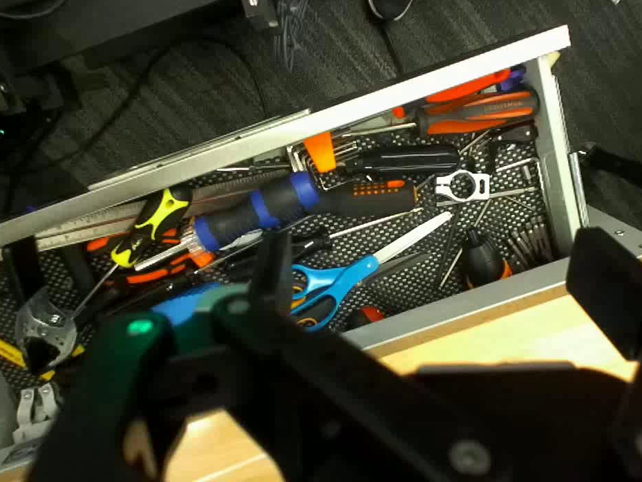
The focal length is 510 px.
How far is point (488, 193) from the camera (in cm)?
53.3
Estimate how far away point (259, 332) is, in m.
0.099
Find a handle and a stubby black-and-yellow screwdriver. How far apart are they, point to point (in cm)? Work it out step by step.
Handle: pixel (485, 110), depth ≈ 50.0 cm
Stubby black-and-yellow screwdriver: pixel (162, 211), depth ≈ 45.5 cm
Gap in the image plane ≈ 31.7 cm
Depth gap = 50.0 − 45.5 = 4.5 cm
Straight-line distance = √(gap in the image plane² + depth gap²) = √(31.7² + 4.5²) = 32.0 cm
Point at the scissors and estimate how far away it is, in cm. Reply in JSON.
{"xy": [332, 283], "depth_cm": 54.2}
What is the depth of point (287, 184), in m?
0.463
